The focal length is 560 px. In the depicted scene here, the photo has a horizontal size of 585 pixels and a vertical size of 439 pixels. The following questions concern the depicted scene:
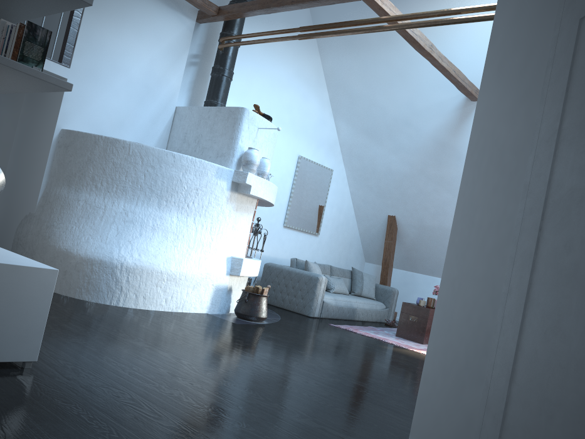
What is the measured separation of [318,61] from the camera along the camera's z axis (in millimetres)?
9198

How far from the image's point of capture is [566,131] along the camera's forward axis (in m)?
1.91

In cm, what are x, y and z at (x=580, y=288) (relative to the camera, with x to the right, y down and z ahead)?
(85, 20, 163)

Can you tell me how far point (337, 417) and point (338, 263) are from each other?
7.34 m

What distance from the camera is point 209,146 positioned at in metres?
6.43

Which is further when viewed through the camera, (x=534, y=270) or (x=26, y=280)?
(x=26, y=280)

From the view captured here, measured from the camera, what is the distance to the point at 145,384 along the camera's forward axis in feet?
9.59

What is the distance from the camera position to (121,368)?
3.14 metres

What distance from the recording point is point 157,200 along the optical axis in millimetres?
5690

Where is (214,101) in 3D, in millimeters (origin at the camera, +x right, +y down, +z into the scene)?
(-984, -1497, 7049)

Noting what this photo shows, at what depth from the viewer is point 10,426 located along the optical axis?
6.72 ft

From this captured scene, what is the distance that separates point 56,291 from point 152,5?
11.4 ft

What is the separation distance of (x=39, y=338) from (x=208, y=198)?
330 cm

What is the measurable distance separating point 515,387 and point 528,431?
0.55ft

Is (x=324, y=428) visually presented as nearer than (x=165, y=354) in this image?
Yes

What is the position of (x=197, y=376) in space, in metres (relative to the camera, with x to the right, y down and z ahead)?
(-0.57, 0.94, 3.31)

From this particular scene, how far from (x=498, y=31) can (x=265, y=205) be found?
4.88 meters

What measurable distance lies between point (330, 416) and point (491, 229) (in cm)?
144

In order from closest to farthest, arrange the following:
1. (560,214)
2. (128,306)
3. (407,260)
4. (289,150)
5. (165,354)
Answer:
(560,214) < (165,354) < (128,306) < (289,150) < (407,260)

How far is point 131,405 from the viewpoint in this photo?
8.39ft

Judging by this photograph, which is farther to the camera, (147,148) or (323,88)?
(323,88)

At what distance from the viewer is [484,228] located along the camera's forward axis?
7.87ft

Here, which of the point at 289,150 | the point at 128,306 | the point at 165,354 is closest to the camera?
the point at 165,354
